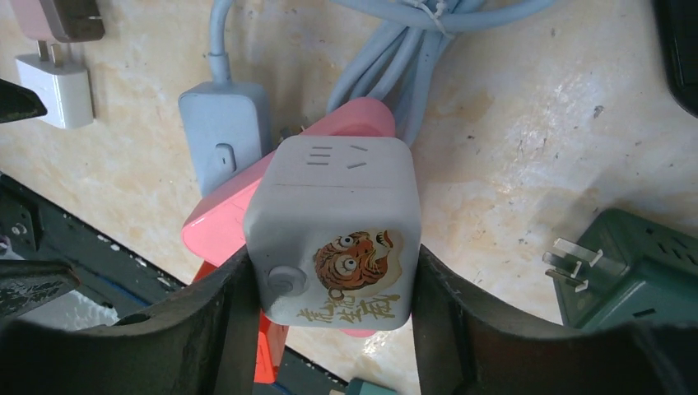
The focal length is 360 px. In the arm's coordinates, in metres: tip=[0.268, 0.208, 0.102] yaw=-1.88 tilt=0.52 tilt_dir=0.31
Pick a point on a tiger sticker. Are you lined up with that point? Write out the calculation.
Tiger sticker: at (355, 262)
Going straight down, the gripper lands at: (339, 249)
Gap right in the image ~ 0.016 m
Gap up in the image ~ 0.018 m, after correcting for the viewing angle (in raw pixels, the point is below the landing spot)
Image right, in the arm's axes = (cos(yaw), sin(yaw)) = (cos(-1.88), sin(-1.88)) = (-0.304, -0.953)
Image up, in the arm's axes = (-sin(yaw), cos(yaw)) = (0.953, -0.304)
Move = gap right * image right + gap up * image up = 0.016 * (-0.304, -0.953) + 0.018 * (0.953, -0.304) = (0.012, -0.021) m
New position = tip + move = (0.268, 0.208) + (0.012, -0.021) = (0.280, 0.187) m
Distance to move = sqrt(0.012**2 + (-0.021)**2) = 0.024 m
Lined up (within 0.02 m)? 0.024 >= 0.02, so no
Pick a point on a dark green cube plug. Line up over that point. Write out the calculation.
Dark green cube plug: at (634, 267)
Going straight down, the gripper lands at: (339, 249)
Gap right in the image ~ 0.121 m
Gap up in the image ~ -0.008 m
Image right, in the arm's axes = (cos(yaw), sin(yaw)) = (cos(-1.88), sin(-1.88)) = (-0.304, -0.953)
Image up, in the arm's axes = (-sin(yaw), cos(yaw)) = (0.953, -0.304)
Move = gap right * image right + gap up * image up = 0.121 * (-0.304, -0.953) + (-0.008) * (0.953, -0.304) = (-0.044, -0.113) m
New position = tip + move = (0.268, 0.208) + (-0.044, -0.113) = (0.224, 0.095) m
Distance to move = sqrt((-0.044)**2 + (-0.113)**2) = 0.121 m
Lined up before the move (within 0.02 m)? 0.121 >= 0.02, so no
